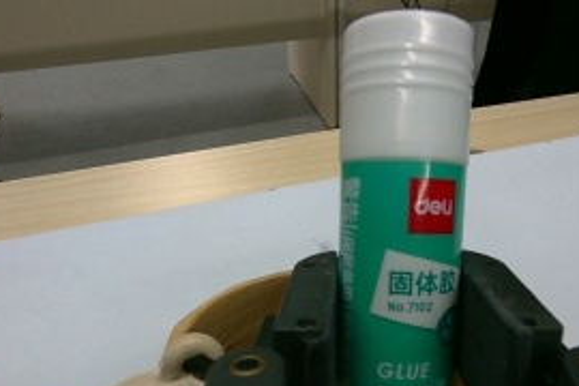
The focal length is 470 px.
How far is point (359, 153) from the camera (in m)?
0.073
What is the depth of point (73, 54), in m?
1.306
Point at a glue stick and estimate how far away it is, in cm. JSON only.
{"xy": [402, 247], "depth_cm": 7.3}
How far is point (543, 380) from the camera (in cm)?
6.7
